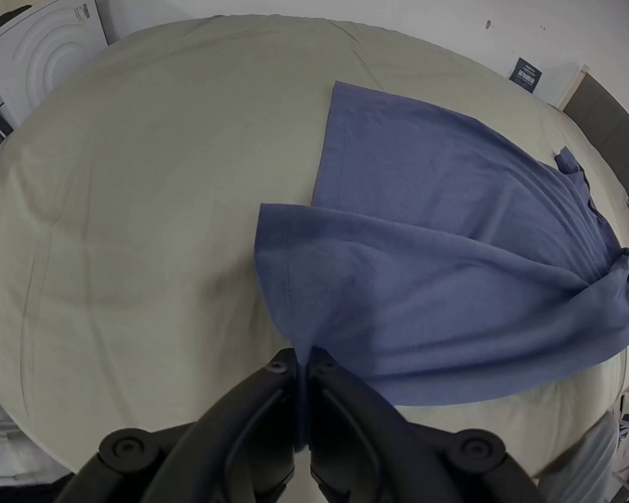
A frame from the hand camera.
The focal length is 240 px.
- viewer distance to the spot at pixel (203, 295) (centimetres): 16
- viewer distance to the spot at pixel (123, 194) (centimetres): 18
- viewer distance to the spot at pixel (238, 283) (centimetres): 16
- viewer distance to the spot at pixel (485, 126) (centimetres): 27
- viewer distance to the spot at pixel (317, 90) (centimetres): 28
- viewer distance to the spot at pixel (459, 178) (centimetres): 24
